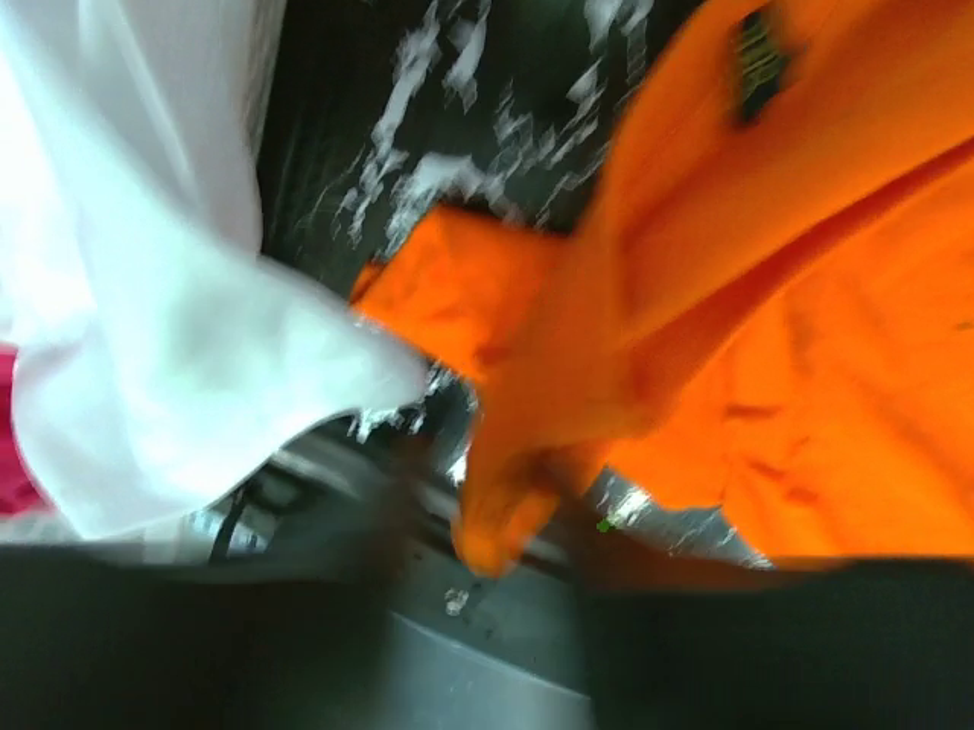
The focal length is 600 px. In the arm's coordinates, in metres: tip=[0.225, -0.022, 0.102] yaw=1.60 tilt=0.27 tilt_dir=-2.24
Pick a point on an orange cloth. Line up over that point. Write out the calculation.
Orange cloth: pixel (746, 335)
Where the gripper would land: (531, 283)
Offset right in the image ~ 0.077 m
Offset up in the image ~ -0.012 m
Image right, in the arm's axes = (cos(yaw), sin(yaw)) = (cos(1.60), sin(1.60)) = (-0.029, 1.000)
Image up, in the arm's axes = (-sin(yaw), cos(yaw)) = (-1.000, -0.029)
Move = offset right * image right + offset up * image up = 0.077 * (-0.029, 1.000) + (-0.012) * (-1.000, -0.029) = (0.010, 0.077) m
Target = tip + move = (0.225, -0.022) + (0.010, 0.077) = (0.235, 0.055) m
Length of the move = sqrt(0.010**2 + 0.077**2) = 0.078 m
Lined up already (within 0.02 m)? 0.078 >= 0.02, so no
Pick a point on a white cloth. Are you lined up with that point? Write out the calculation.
White cloth: pixel (177, 356)
Where the gripper would land: (531, 283)
Offset right in the image ~ -0.055 m
Offset up in the image ~ 0.039 m, after correcting for the viewing angle (in raw pixels, the point is below the landing spot)
Image right, in the arm's axes = (cos(yaw), sin(yaw)) = (cos(1.60), sin(1.60)) = (-0.029, 1.000)
Image up, in the arm's axes = (-sin(yaw), cos(yaw)) = (-1.000, -0.029)
Move = offset right * image right + offset up * image up = -0.055 * (-0.029, 1.000) + 0.039 * (-1.000, -0.029) = (-0.037, -0.056) m
Target = tip + move = (0.225, -0.022) + (-0.037, -0.056) = (0.188, -0.078) m
Length of the move = sqrt((-0.037)**2 + (-0.056)**2) = 0.067 m
Lined up (within 0.02 m)? 0.067 >= 0.02, so no
